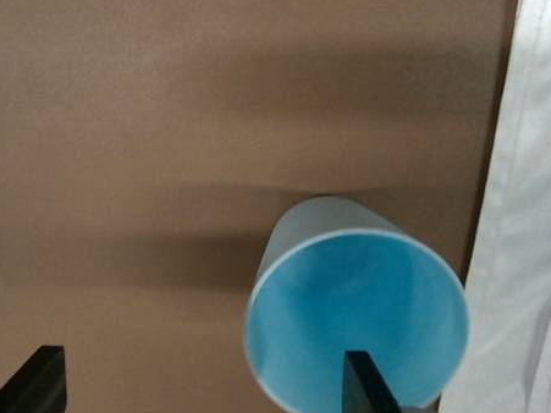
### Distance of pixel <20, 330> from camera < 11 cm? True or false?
False

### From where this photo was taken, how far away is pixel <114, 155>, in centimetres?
23.0

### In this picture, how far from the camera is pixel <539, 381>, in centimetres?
26.7

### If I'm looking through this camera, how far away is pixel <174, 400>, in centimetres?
26.8

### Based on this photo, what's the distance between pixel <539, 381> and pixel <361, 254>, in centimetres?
12.1

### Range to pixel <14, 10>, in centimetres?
21.0

